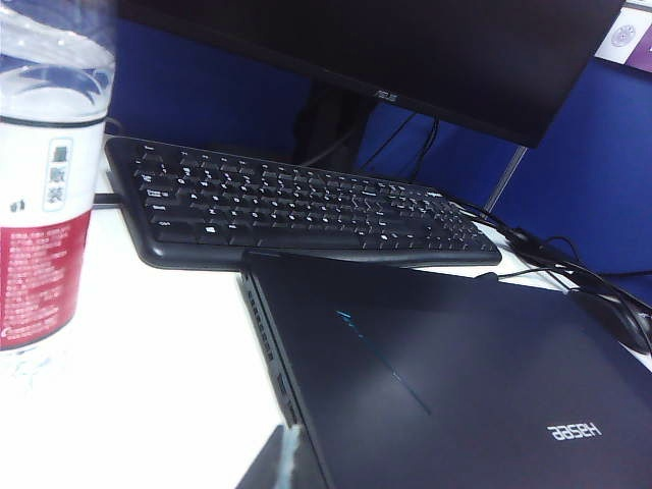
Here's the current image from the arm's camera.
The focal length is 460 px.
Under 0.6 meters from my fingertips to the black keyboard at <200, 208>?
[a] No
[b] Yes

[b] Yes

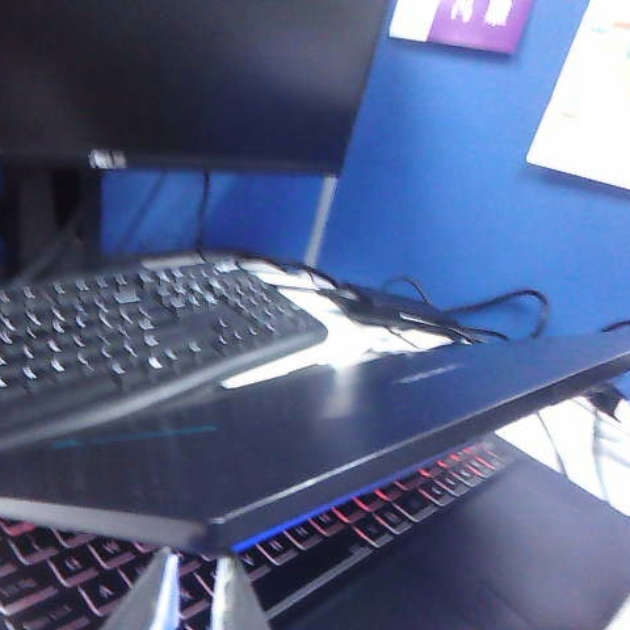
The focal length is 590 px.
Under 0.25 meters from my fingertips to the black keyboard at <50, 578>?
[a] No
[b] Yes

[b] Yes

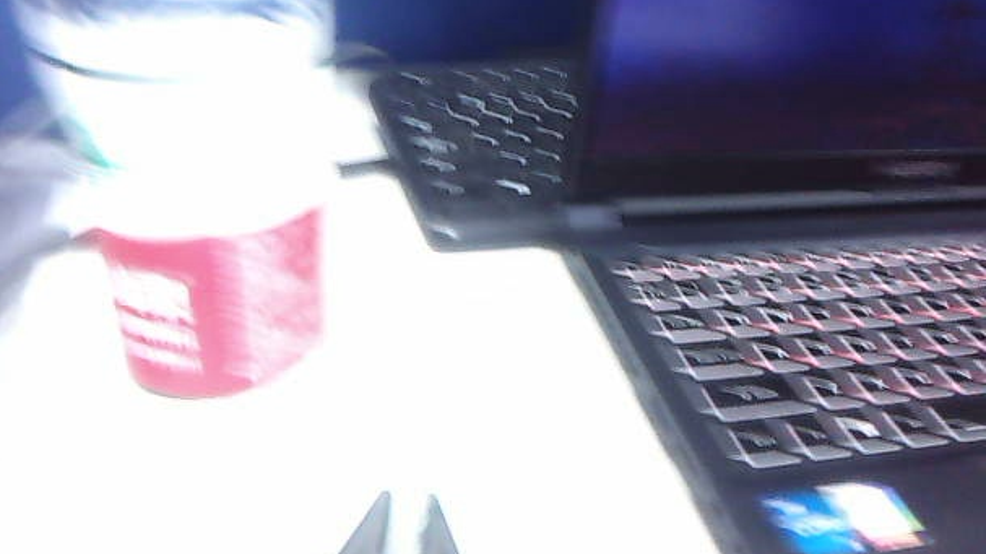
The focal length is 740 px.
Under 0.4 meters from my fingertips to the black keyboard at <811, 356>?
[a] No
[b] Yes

[b] Yes

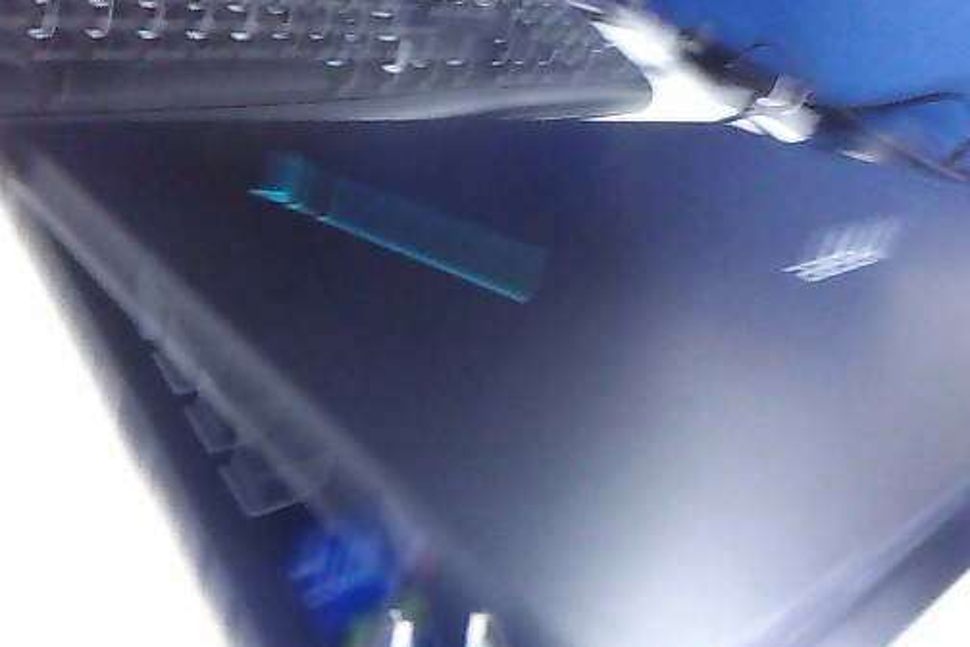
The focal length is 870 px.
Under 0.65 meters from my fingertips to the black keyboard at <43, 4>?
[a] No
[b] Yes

[b] Yes

